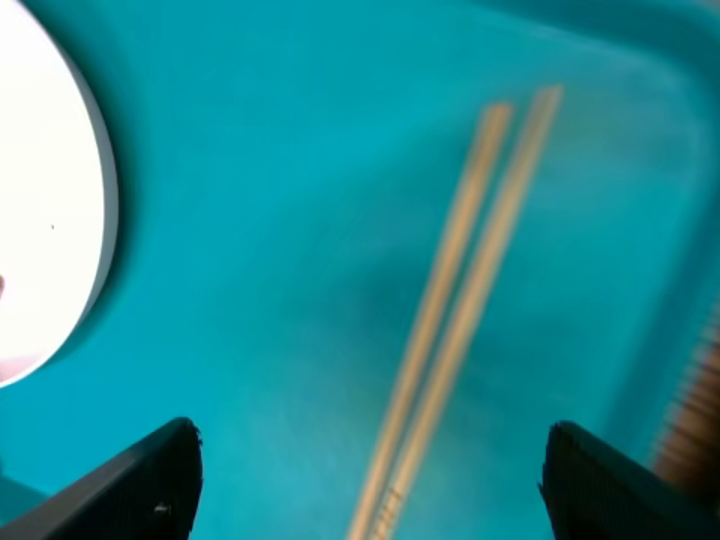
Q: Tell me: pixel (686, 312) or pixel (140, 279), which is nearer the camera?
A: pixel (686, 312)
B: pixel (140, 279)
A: A: pixel (686, 312)
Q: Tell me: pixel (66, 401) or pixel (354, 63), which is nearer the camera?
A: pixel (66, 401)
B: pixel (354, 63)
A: B: pixel (354, 63)
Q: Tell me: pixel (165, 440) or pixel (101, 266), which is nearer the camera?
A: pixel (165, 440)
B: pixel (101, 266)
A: A: pixel (165, 440)
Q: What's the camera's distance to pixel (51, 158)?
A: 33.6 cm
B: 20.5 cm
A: B: 20.5 cm
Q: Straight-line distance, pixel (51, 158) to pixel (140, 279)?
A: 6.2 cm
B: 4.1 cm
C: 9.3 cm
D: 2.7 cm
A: A: 6.2 cm
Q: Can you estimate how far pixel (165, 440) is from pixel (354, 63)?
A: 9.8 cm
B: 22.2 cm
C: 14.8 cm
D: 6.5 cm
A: C: 14.8 cm
